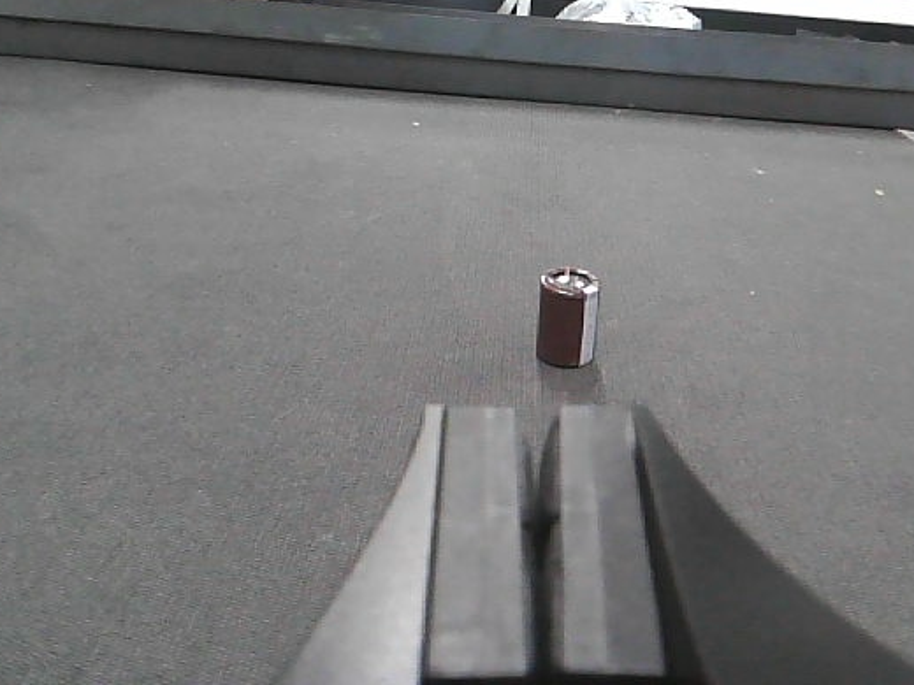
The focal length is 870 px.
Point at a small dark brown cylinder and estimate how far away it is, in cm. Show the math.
Position in the image: (568, 320)
Opposite edges: (565, 368), (570, 268)
Span in pixels = sqrt((570 - 565)^2 + (368 - 268)^2) = 100 px
Physical span ≈ 4.9 cm
Distance from the camera = focal length * physical span / span in pixels = 870 * 4.9 / 100 = 42.6 cm
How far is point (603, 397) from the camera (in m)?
0.41
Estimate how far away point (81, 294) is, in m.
0.46
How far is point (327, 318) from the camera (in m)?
0.46
